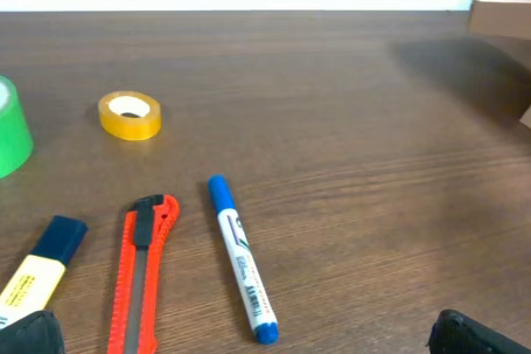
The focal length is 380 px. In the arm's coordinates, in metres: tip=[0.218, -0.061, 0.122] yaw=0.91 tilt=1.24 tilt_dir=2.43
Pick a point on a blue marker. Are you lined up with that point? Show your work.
Blue marker: at (264, 323)
Where the gripper would land if lowered vertically: below the picture
Offset right in the picture ≈ 0.026 m
Offset up in the picture ≈ 0.062 m
Picture right, in the arm's axes = (cos(yaw), sin(yaw)) = (cos(0.91), sin(0.91)) = (0.614, 0.790)
Picture up, in the arm's axes = (-sin(yaw), cos(yaw)) = (-0.790, 0.614)
Move = offset right × picture right + offset up × picture up = 0.026 × (0.614, 0.790) + 0.062 × (-0.790, 0.614) = (-0.033, 0.059) m
Target = tip + move = (0.218, -0.061) + (-0.033, 0.059) = (0.185, -0.002) m
Distance to move = √((-0.033)² + 0.059²) = 0.068 m
Lined up (within 0.02 m)? 0.068 ≥ 0.02, so no
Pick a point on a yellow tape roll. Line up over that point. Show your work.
Yellow tape roll: at (128, 108)
Where the gripper would land if lowered vertically: below the picture
Offset right in the picture ≈ -0.101 m
Offset up in the picture ≈ 0.273 m
Picture right, in the arm's axes = (cos(yaw), sin(yaw)) = (cos(0.91), sin(0.91)) = (0.614, 0.790)
Picture up, in the arm's axes = (-sin(yaw), cos(yaw)) = (-0.790, 0.614)
Move = offset right × picture right + offset up × picture up = -0.101 × (0.614, 0.790) + 0.273 × (-0.790, 0.614) = (-0.278, 0.088) m
Target = tip + move = (0.218, -0.061) + (-0.278, 0.088) = (-0.060, 0.027) m
Distance to move = √((-0.278)² + 0.088²) = 0.292 m
Already lined up (within 0.02 m)? 0.292 ≥ 0.02, so no
